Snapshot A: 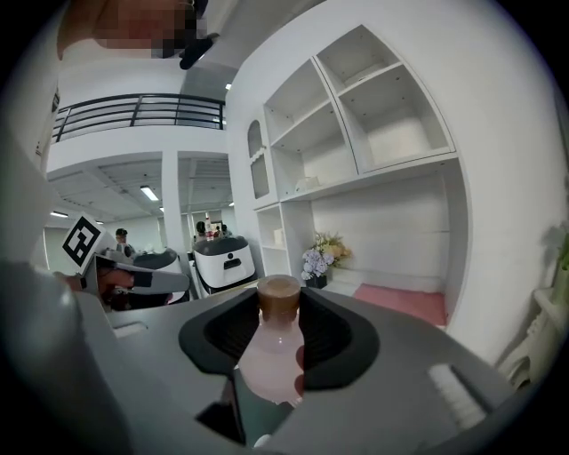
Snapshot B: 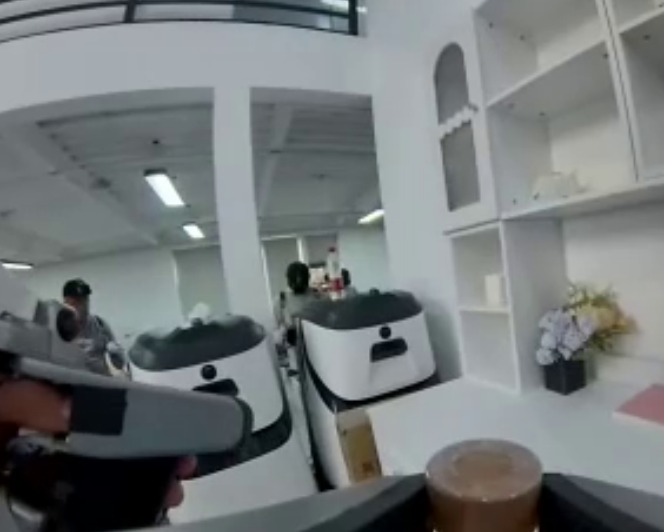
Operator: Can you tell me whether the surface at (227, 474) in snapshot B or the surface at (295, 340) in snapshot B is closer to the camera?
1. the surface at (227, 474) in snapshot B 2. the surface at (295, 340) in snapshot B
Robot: 1. the surface at (227, 474) in snapshot B
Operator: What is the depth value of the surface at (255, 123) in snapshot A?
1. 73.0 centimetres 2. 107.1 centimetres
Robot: 1. 73.0 centimetres
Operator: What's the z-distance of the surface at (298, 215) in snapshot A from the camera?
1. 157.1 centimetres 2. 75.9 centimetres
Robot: 2. 75.9 centimetres
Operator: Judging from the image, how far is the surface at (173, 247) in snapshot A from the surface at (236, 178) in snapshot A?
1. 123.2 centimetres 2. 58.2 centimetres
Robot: 1. 123.2 centimetres
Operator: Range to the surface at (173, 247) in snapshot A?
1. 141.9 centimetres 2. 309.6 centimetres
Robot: 1. 141.9 centimetres
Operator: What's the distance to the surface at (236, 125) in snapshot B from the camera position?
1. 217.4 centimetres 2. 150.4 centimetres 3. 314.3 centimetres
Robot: 1. 217.4 centimetres
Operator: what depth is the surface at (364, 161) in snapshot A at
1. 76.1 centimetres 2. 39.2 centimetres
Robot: 2. 39.2 centimetres
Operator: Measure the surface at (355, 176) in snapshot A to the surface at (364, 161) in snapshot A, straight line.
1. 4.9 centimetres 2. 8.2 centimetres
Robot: 2. 8.2 centimetres
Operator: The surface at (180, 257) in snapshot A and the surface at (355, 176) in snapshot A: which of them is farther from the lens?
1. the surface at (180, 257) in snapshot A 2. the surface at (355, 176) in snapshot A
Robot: 1. the surface at (180, 257) in snapshot A
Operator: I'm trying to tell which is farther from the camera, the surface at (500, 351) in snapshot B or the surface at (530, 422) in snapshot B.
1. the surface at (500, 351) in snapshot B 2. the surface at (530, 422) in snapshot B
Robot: 1. the surface at (500, 351) in snapshot B
